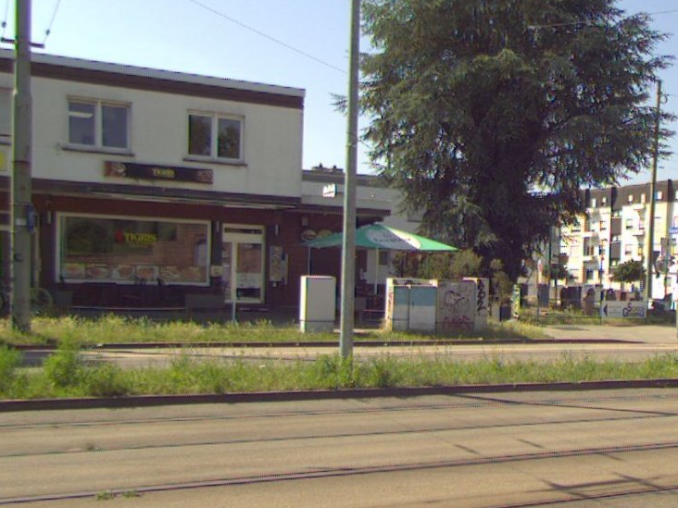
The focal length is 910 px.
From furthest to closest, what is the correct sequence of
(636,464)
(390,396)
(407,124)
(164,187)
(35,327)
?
(407,124) → (164,187) → (35,327) → (390,396) → (636,464)

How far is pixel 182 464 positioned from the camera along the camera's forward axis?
7.29m

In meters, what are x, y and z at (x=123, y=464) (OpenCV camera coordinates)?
(-1.60, 1.55, 7.19)

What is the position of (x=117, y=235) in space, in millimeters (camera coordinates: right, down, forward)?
(-6636, -508, 29591)

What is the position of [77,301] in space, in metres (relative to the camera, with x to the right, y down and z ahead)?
(-6.47, 1.19, 24.42)

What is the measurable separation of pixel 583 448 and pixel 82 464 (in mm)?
4155

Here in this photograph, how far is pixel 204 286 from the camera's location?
3053 centimetres

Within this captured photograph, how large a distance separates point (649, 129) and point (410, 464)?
38.1m

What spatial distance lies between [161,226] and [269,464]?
28.4 m

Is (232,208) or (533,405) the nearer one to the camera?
(533,405)

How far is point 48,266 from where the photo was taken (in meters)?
28.9

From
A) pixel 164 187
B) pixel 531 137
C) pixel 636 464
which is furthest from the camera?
pixel 531 137

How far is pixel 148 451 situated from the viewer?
7.69 m

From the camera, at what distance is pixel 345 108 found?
12307 millimetres

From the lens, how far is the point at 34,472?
7.07 meters

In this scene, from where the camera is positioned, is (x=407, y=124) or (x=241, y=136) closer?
(x=241, y=136)

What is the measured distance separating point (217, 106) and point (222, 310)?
5.90 m

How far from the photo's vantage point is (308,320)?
23.7 metres

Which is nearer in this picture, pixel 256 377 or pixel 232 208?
pixel 256 377

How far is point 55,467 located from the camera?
7.12 meters

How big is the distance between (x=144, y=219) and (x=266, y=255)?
19.3 ft

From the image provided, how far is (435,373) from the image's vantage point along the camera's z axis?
12.1 m

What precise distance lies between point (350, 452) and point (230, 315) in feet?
59.5
